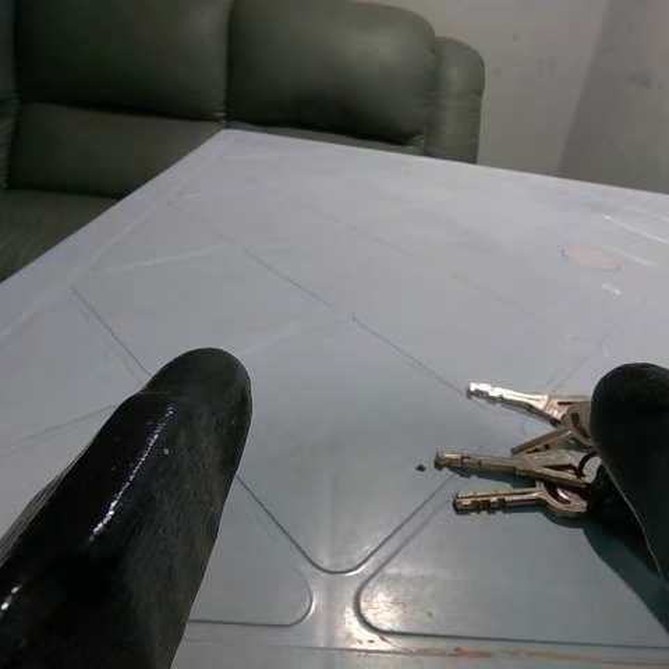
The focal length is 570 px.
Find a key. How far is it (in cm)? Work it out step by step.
Position in the image: (563, 502)
Opposite edges: (456, 495), (584, 500)
Size in pixels = √((584 - 456)² + (500 - 495)²) = 128 px
Actual size ≈ 4.6 cm
Distance = focal length × actual size / size in pixels = 570 × 4.6 / 128 = 20.5 cm
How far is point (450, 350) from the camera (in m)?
0.292
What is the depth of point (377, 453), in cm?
21.0
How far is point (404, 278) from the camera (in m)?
0.377
